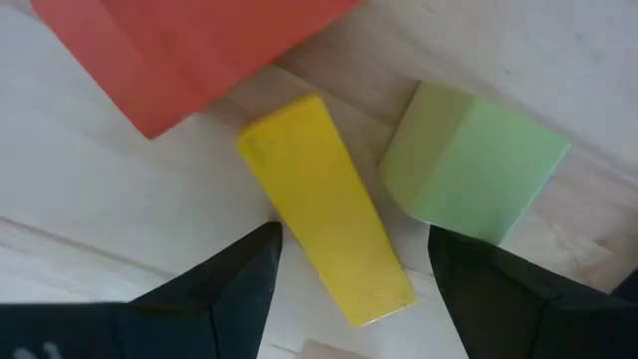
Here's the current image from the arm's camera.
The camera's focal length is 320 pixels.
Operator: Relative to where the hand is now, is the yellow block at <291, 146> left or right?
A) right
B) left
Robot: B)
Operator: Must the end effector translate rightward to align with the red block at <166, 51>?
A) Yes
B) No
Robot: B)
